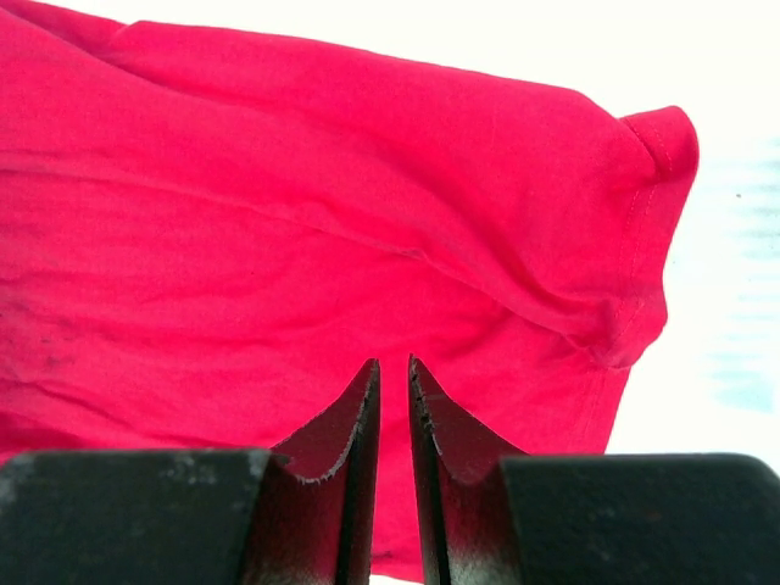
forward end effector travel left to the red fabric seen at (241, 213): 12.8 cm
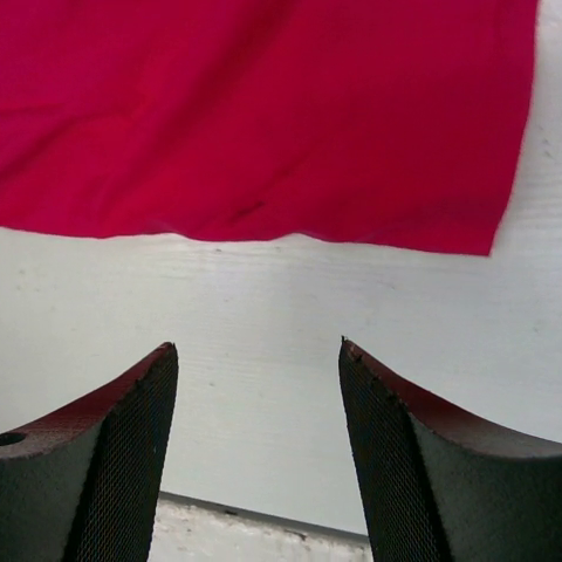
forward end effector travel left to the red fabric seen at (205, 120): 11.4 cm
